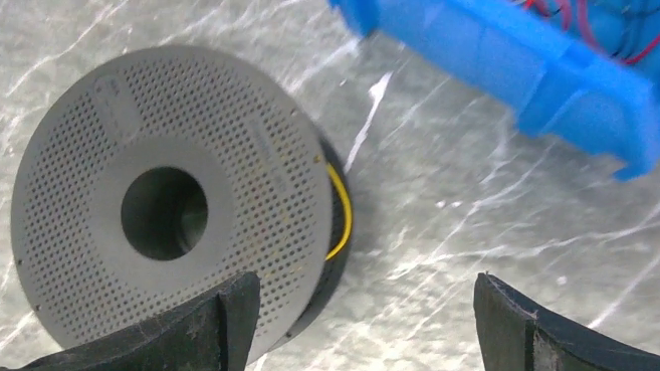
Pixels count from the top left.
[request] would 20 centimeters of forward travel leave the gripper short of the grey perforated spool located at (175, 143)
[reply] Nope.
[request] i need the depth for the blue bin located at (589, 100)
Answer in cm.
[reply] 20.4 centimeters.
[request] Left or right: where is the grey perforated spool relative to the jaws?
[reply] Left.
[request] Compute the lateral displacement of the blue bin from the center of the fingertips. Answer in cm.
[reply] Right: 10.2 centimeters.
